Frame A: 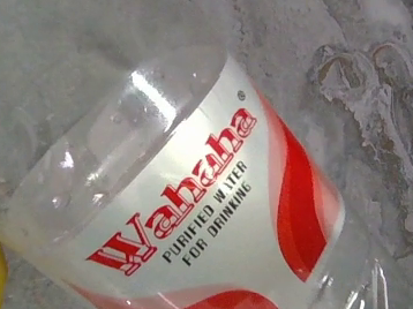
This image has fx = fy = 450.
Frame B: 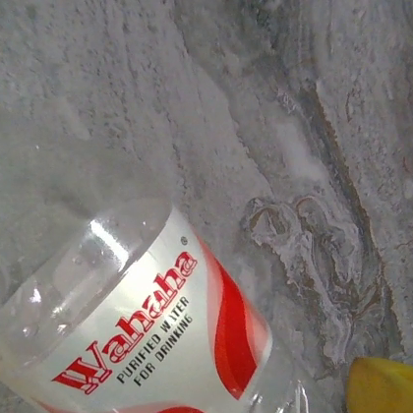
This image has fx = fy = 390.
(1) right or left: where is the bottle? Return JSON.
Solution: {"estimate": "left"}
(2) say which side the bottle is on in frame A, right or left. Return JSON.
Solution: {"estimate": "left"}
